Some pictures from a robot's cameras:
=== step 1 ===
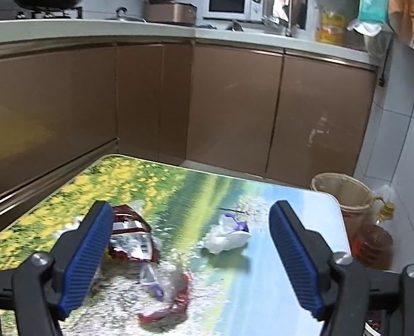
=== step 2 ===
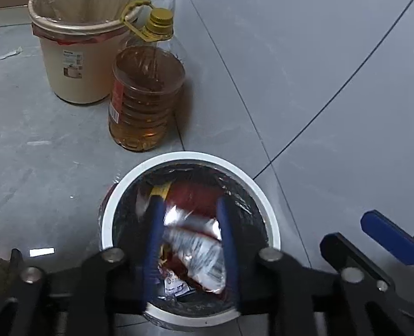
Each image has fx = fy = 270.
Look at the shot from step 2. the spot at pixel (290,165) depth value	0.354m
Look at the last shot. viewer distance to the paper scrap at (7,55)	0.646m
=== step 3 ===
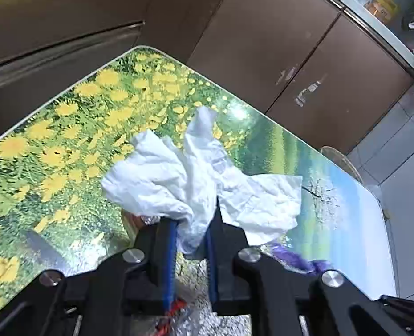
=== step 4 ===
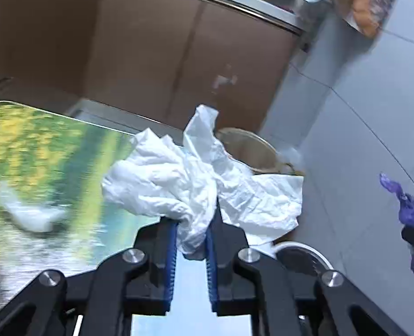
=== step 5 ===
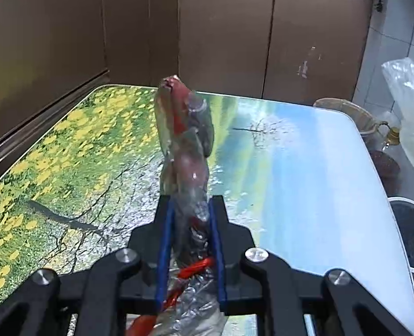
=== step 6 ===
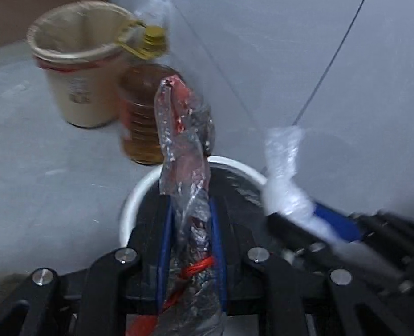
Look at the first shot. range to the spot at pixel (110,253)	0.349m
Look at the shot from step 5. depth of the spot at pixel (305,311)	0.072m
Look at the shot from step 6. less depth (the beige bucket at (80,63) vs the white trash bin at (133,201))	the white trash bin
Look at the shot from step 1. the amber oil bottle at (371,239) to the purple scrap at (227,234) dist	0.686m
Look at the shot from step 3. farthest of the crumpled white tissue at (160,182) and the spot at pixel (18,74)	the spot at pixel (18,74)
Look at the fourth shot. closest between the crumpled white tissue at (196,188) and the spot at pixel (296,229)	the crumpled white tissue at (196,188)
